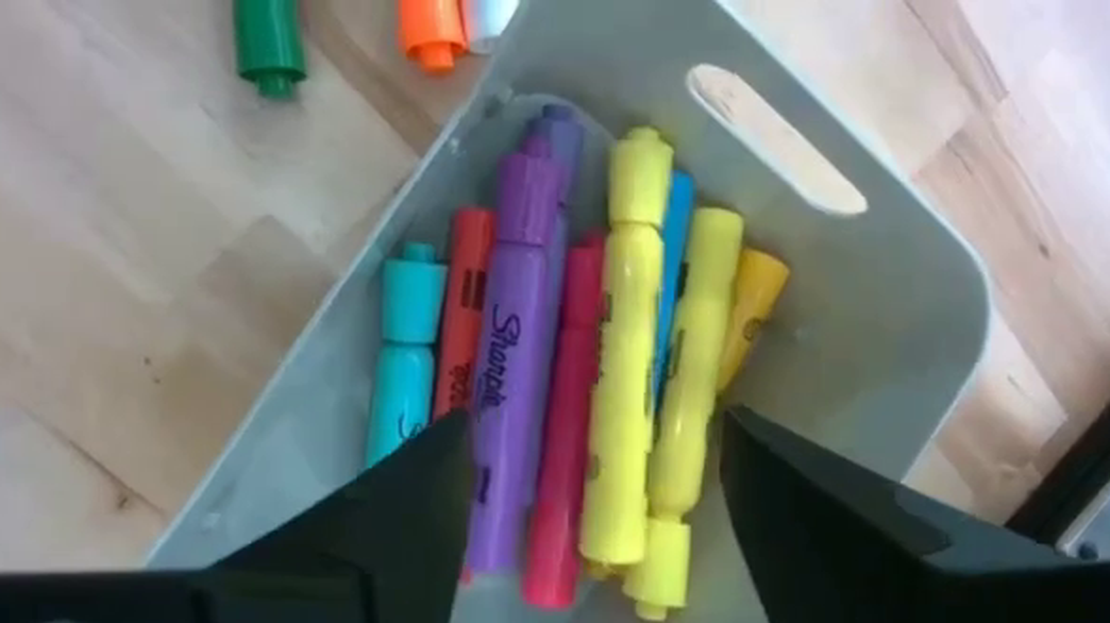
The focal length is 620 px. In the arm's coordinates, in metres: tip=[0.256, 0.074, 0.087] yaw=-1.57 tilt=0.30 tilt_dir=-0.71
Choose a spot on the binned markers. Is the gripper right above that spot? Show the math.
Binned markers: pixel (601, 380)
Where the gripper would land: (540, 366)
Gap right in the picture ≈ 0.018 m
Gap up in the picture ≈ -0.005 m
Picture right, in the arm's axes = (cos(yaw), sin(yaw)) = (cos(-1.57), sin(-1.57)) = (0.001, -1.000)
Picture up, in the arm's axes = (-sin(yaw), cos(yaw)) = (1.000, 0.001)
Move = gap right × picture right + gap up × picture up = 0.018 × (0.001, -1.000) + (-0.005) × (1.000, 0.001) = (-0.005, -0.018) m
New position = tip + move = (0.256, 0.074) + (-0.005, -0.018) = (0.251, 0.056) m
Distance to move = √((-0.005)² + (-0.018)²) = 0.019 m
Lined up (within 0.02 m)? 0.019 < 0.02, so yes
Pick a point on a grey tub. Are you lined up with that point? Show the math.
Grey tub: pixel (893, 321)
Where the gripper would land: (540, 366)
Gap right in the picture ≈ 0.092 m
Gap up in the picture ≈ 0.014 m
Picture right, in the arm's axes = (cos(yaw), sin(yaw)) = (cos(-1.57), sin(-1.57)) = (0.001, -1.000)
Picture up, in the arm's axes = (-sin(yaw), cos(yaw)) = (1.000, 0.001)
Move = gap right × picture right + gap up × picture up = 0.092 × (0.001, -1.000) + 0.014 × (1.000, 0.001) = (0.014, -0.092) m
New position = tip + move = (0.256, 0.074) + (0.014, -0.092) = (0.270, -0.018) m
Distance to move = √(0.014² + (-0.092)²) = 0.093 m
Lined up (within 0.02 m)? 0.093 ≥ 0.02, so no
